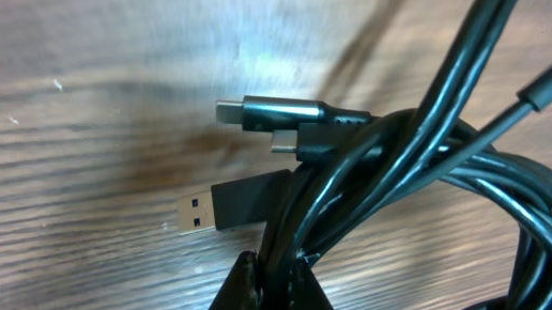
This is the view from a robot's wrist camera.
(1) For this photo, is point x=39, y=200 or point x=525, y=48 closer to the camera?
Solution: point x=39, y=200
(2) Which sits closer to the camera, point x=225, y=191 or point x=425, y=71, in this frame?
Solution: point x=225, y=191
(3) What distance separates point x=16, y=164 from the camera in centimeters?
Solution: 12.5 centimeters
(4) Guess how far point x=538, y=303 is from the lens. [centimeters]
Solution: 9.9 centimeters
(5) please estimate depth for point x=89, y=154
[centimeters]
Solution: 13.0 centimeters
